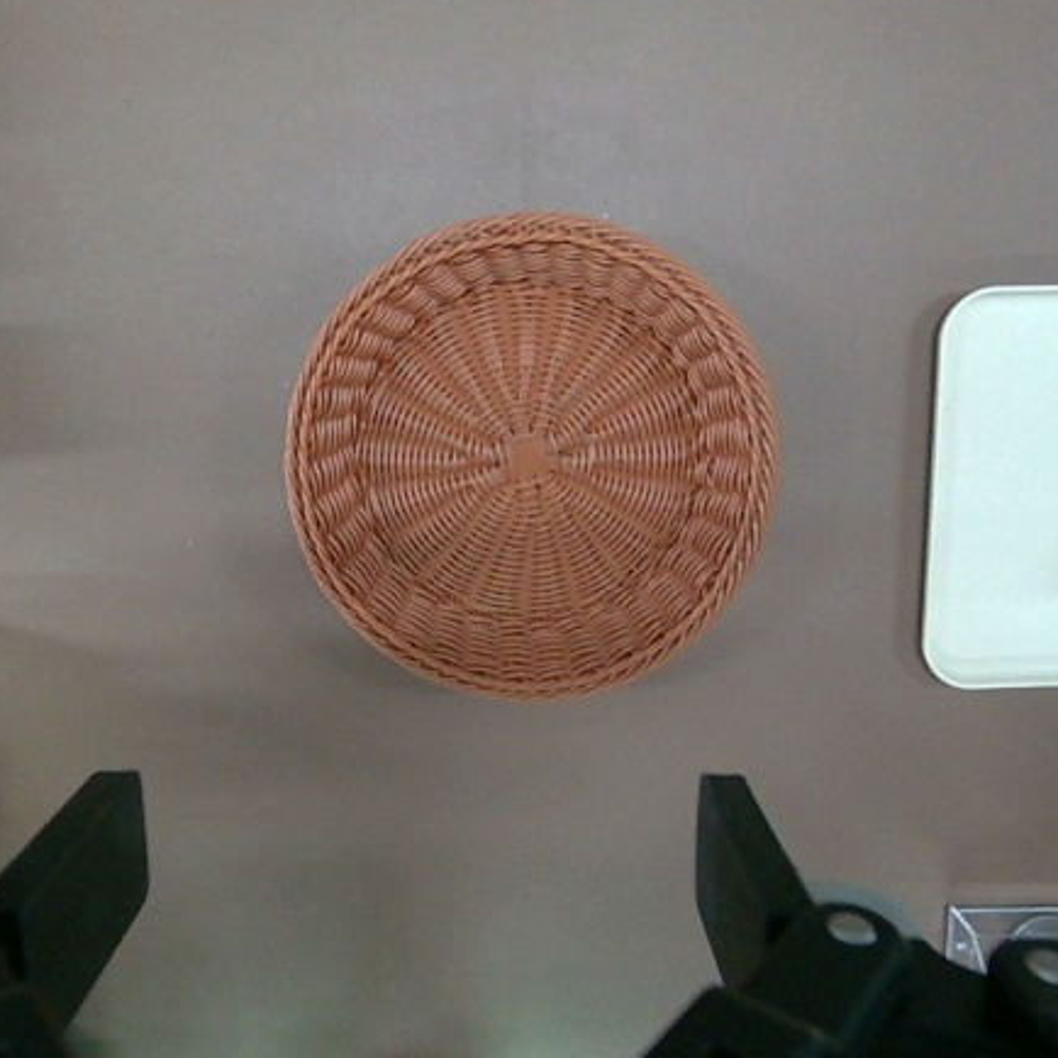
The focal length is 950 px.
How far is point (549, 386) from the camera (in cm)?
59.1
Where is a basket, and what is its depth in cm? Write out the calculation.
Location: (532, 449)
Opposite edges: (358, 629), (703, 284)
Size in pixels = √((703 - 358)² + (629 - 284)²) = 488 px
Physical size ≈ 28.9 cm
Distance from the camera = focal length × physical size / size in pixels = 950 × 28.9 / 488 = 56.3 cm
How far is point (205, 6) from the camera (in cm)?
56.9
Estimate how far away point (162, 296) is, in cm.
59.9
